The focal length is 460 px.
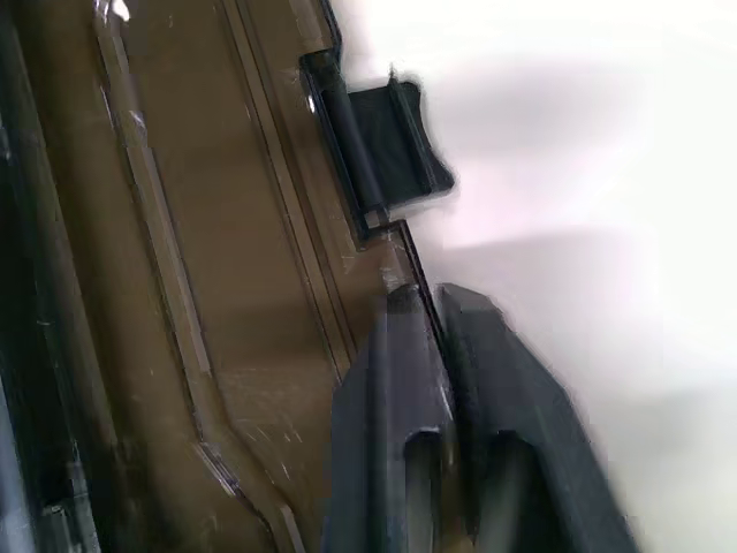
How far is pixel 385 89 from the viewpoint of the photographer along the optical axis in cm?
10.6

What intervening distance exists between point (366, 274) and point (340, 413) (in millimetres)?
43

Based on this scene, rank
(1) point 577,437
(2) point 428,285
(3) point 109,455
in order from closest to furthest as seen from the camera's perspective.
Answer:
(1) point 577,437 → (3) point 109,455 → (2) point 428,285

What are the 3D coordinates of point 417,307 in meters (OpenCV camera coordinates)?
(0.010, 0.006, 0.082)

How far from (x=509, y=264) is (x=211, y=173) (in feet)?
0.257

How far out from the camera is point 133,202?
10.5cm

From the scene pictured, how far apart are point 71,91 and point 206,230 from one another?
49mm

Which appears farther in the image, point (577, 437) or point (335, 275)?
point (335, 275)

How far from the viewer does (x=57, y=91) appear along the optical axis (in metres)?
0.108

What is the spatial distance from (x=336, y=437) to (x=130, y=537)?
58 mm

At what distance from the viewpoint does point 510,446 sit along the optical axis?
61 millimetres

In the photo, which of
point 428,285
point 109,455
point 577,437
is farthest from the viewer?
point 428,285

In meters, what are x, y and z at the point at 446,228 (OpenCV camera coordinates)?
(0.022, -0.012, 0.119)

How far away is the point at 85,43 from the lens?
0.111 metres

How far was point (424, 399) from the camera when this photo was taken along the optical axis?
0.064 meters

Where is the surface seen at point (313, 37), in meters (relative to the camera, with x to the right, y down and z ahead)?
(-0.012, -0.060, 0.112)

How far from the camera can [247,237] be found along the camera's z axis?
0.104 metres

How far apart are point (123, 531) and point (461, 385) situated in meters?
0.074

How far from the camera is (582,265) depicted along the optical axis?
12.2 cm

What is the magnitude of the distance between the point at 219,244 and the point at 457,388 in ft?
0.208

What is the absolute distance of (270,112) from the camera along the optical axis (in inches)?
4.30

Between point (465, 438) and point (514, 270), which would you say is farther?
point (514, 270)
